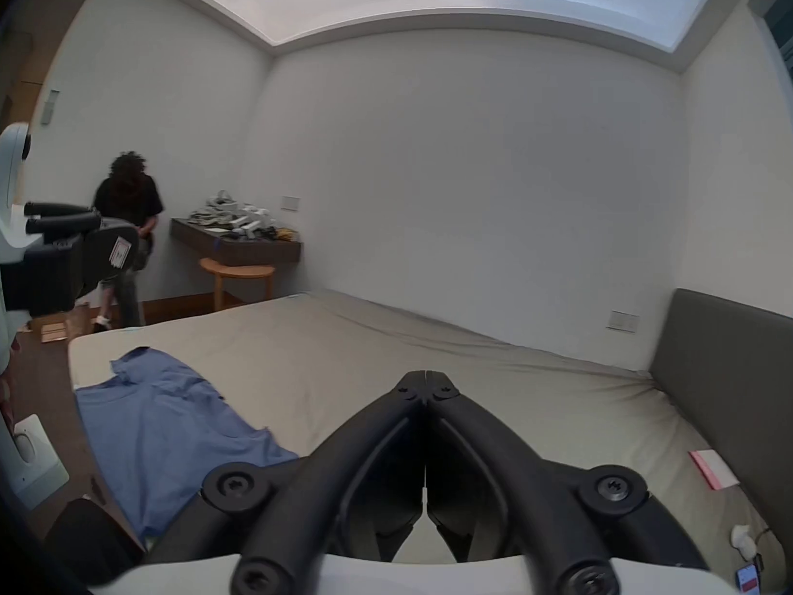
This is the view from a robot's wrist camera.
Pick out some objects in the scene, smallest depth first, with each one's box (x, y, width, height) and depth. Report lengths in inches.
wooden stool: [199, 258, 76, 54]; 44.0 in
white wall socket: [607, 311, 32, 22]; 46.9 in
brown wall-mounted desk: [170, 218, 131, 48]; 47.8 in

